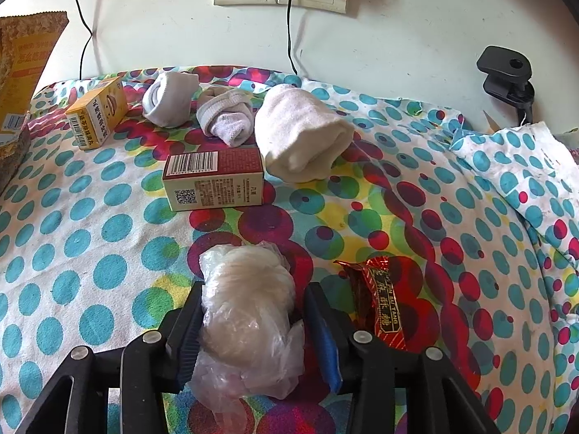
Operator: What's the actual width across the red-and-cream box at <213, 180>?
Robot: It's about 3.8 centimetres across.
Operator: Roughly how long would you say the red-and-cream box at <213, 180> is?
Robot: About 6.1 centimetres.
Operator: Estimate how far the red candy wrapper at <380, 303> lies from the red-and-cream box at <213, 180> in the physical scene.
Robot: roughly 11.3 centimetres
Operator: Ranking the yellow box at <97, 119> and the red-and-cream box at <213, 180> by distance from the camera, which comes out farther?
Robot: The yellow box lies farther out.
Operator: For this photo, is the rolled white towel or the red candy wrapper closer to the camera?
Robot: That's the red candy wrapper.
